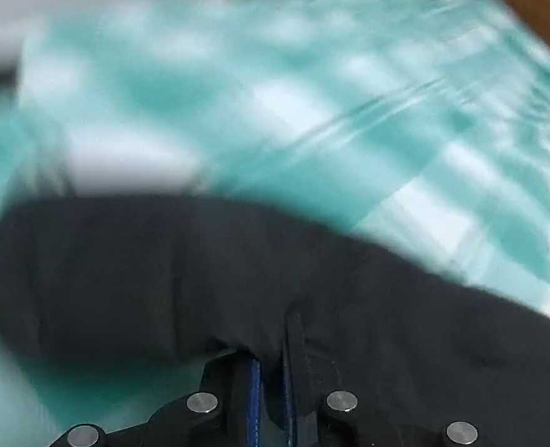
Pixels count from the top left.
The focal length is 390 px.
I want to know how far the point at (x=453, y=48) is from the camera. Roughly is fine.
91 centimetres
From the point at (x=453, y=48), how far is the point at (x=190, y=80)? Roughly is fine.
84 centimetres
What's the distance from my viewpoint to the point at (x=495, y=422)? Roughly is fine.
18 centimetres
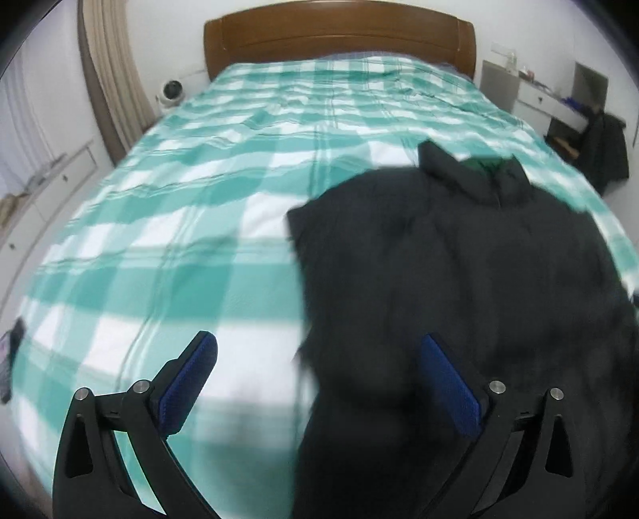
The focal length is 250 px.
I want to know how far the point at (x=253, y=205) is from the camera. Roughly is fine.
33 centimetres
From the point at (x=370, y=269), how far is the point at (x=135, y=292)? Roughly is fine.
28 centimetres
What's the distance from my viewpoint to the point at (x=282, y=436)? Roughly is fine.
16 centimetres
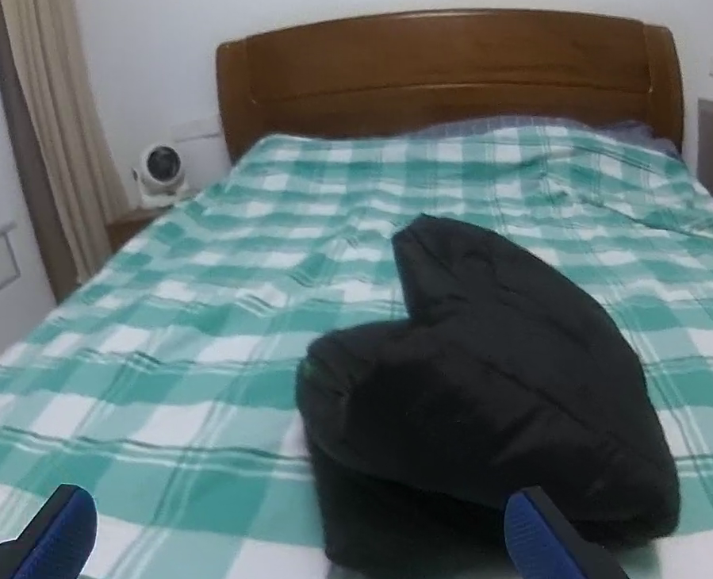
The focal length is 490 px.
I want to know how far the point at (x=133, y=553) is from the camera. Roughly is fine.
40 centimetres
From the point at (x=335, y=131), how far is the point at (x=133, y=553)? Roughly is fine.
179 centimetres
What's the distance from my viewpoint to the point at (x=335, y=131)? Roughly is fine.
193 centimetres
